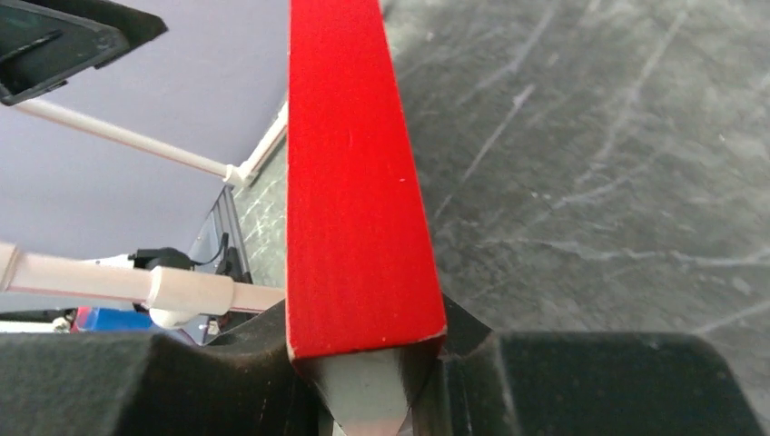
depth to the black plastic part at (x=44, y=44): 26 centimetres.
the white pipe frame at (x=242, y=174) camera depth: 71 centimetres.
